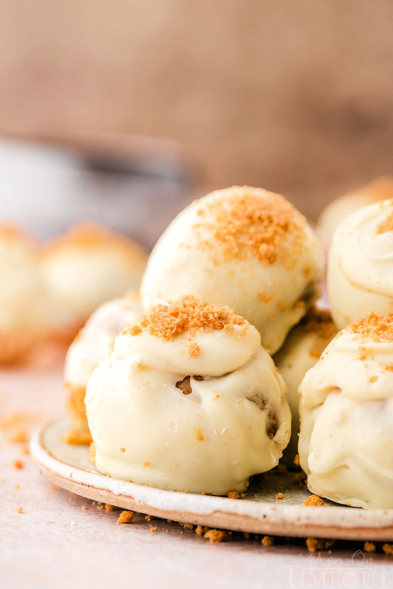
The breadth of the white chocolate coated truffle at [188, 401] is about 0.04 m.
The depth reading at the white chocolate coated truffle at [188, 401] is 0.17 m.
